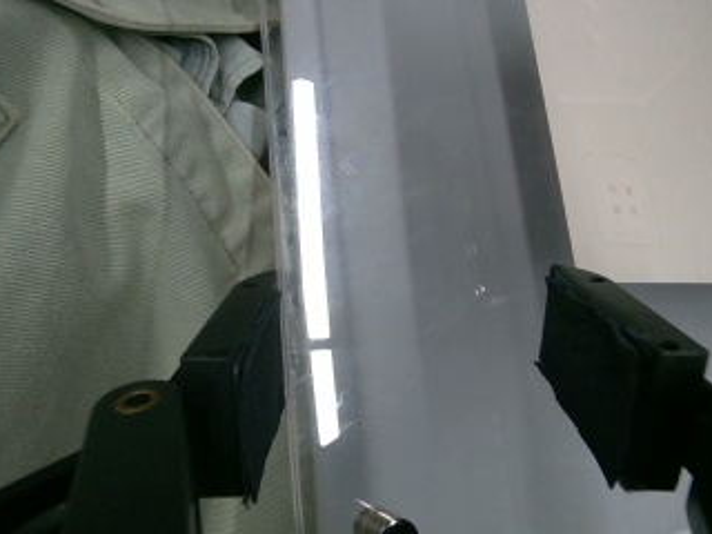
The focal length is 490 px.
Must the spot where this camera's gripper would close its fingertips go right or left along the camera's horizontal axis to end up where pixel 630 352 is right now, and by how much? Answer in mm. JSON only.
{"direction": "right", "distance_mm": 28}

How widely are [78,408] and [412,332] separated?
0.102m

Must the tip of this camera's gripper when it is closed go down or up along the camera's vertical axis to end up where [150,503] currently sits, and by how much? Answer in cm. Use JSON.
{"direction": "down", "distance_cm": 1.8}

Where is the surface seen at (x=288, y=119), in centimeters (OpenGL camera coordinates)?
(-2.5, 5.4, -17.9)

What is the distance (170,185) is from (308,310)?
6.2 cm

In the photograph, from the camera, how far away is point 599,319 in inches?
3.11

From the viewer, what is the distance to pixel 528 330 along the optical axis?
0.172 m

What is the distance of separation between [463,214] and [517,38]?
0.085 metres

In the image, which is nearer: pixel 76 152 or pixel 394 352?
pixel 76 152

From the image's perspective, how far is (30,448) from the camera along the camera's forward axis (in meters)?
0.126

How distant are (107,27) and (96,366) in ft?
0.355

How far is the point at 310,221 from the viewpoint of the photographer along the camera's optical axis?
0.558ft

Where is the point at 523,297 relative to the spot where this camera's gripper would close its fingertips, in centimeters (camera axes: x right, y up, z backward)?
(4.8, -0.5, -6.2)

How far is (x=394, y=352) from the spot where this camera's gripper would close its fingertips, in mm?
57

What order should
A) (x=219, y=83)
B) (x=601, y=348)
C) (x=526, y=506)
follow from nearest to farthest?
(x=601, y=348)
(x=526, y=506)
(x=219, y=83)

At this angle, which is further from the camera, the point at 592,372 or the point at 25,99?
the point at 25,99

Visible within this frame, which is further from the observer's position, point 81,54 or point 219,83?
point 219,83

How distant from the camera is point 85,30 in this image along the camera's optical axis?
15.0cm

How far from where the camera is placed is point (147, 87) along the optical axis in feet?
0.534

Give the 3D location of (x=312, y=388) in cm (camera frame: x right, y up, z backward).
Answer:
(-1.4, -3.9, -15.7)

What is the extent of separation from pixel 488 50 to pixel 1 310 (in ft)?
0.623

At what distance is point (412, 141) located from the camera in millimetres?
183

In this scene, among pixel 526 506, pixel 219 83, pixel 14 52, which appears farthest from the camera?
pixel 219 83

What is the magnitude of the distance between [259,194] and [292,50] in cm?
5.8

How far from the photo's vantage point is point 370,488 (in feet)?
0.503

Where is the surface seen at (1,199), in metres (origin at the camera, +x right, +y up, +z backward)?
(-0.089, 0.017, -0.125)

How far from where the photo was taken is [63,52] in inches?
5.56
